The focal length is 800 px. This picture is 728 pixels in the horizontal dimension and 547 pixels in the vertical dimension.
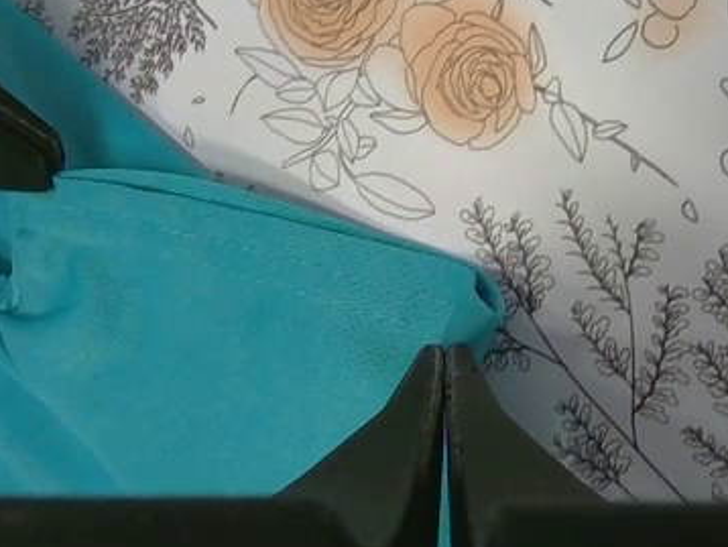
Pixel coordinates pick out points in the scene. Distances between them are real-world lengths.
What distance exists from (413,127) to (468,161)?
0.015 m

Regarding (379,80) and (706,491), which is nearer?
(706,491)

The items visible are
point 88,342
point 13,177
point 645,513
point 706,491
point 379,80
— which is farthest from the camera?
point 88,342

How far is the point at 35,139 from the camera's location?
19.4 centimetres

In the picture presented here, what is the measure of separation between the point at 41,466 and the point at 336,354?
12.0cm

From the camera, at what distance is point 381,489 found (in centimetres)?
8.3

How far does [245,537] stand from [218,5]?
178 millimetres

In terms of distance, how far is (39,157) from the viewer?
0.195 meters

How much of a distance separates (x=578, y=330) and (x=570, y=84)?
0.048 meters

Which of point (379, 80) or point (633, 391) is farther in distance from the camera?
point (379, 80)

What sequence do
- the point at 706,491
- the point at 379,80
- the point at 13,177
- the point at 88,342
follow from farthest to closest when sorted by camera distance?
the point at 88,342 → the point at 13,177 → the point at 379,80 → the point at 706,491

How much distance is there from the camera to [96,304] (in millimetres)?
211

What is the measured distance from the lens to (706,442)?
0.143 m

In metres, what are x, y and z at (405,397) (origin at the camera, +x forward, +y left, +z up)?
(0.116, -0.006, -0.018)

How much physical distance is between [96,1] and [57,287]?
75mm

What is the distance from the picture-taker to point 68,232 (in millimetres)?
207

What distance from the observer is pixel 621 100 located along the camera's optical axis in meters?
0.144

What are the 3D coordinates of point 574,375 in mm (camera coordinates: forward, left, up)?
(156, -42, -20)

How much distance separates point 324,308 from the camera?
7.05 inches

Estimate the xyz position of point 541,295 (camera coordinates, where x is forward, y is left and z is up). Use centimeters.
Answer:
(15.8, -3.6, -0.4)

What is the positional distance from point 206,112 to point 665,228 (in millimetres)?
114

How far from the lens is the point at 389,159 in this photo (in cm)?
17.3

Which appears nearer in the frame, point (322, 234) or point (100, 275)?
point (322, 234)
